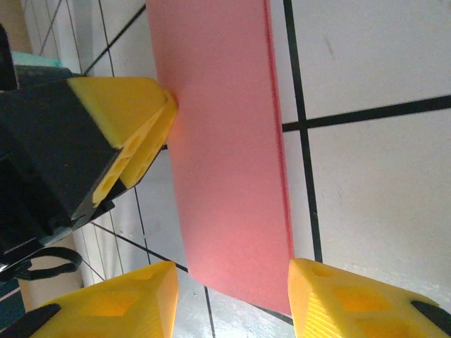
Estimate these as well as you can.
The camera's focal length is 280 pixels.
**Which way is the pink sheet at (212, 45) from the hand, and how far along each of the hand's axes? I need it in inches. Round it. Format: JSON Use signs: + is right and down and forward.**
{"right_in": 0, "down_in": -3, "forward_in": 4}

